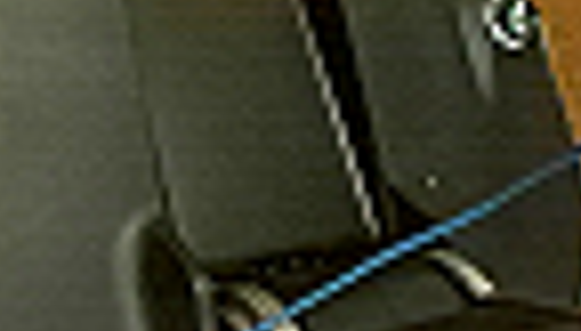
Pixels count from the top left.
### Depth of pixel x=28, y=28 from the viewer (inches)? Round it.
about 18 in

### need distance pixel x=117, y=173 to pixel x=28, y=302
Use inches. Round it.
about 4 in

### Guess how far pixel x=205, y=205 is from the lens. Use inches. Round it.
about 21 in

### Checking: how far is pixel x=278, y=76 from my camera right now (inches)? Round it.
about 24 in

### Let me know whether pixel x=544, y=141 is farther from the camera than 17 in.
yes

